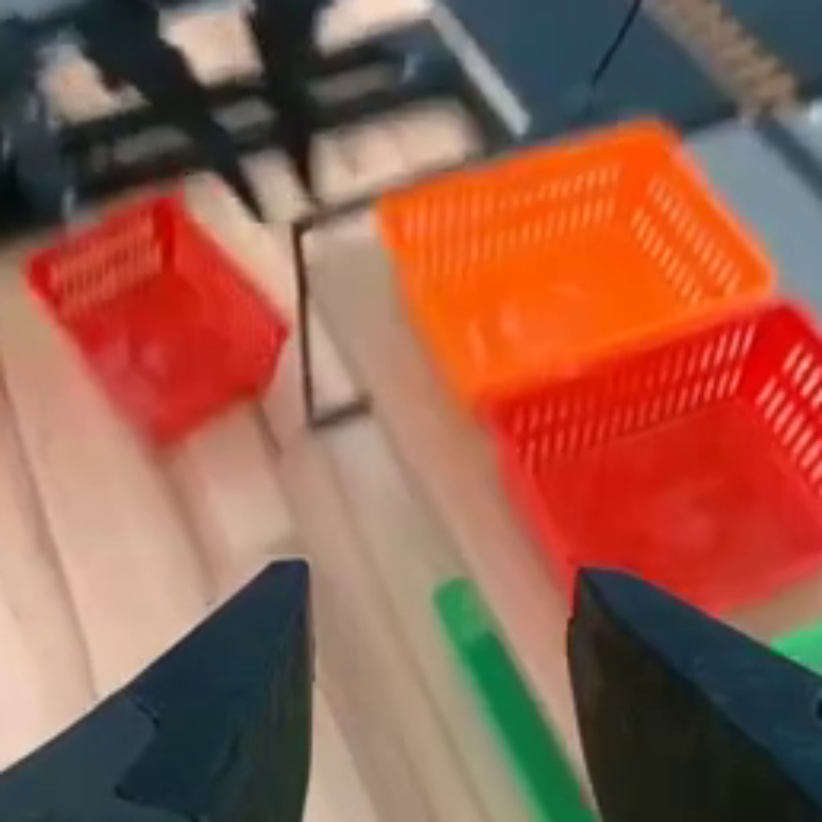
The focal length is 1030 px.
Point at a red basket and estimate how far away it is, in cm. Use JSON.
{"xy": [176, 329], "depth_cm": 69.1}
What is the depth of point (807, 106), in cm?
208.1
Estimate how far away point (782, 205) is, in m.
1.922
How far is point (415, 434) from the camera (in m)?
0.477
